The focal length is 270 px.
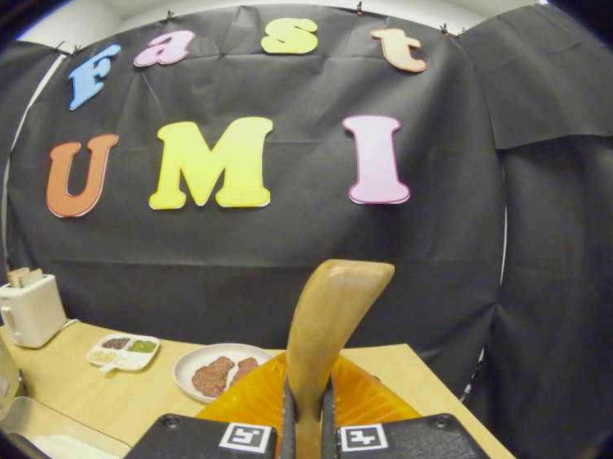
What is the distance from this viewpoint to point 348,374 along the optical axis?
106mm

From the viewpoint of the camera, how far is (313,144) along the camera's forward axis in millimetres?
739

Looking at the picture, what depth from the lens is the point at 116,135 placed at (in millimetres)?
679

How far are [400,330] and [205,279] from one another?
611 millimetres

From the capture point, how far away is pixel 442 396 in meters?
0.33

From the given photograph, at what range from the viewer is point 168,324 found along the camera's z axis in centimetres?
68.2

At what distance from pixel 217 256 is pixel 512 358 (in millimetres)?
1009

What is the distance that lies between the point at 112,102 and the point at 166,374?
3.369ft

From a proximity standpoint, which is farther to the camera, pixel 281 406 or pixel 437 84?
pixel 437 84

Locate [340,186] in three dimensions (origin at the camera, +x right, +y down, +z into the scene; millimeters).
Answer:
(94, -137, 730)

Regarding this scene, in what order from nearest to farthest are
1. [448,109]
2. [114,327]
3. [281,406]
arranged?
[281,406] → [114,327] → [448,109]

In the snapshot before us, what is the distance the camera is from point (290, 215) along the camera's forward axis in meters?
0.72

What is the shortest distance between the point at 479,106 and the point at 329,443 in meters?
1.08

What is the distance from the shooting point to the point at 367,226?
2.381ft

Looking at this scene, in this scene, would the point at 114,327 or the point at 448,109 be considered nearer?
the point at 114,327

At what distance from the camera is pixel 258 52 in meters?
0.74

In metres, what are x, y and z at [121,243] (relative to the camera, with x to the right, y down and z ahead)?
(-0.563, 0.034, 0.667)
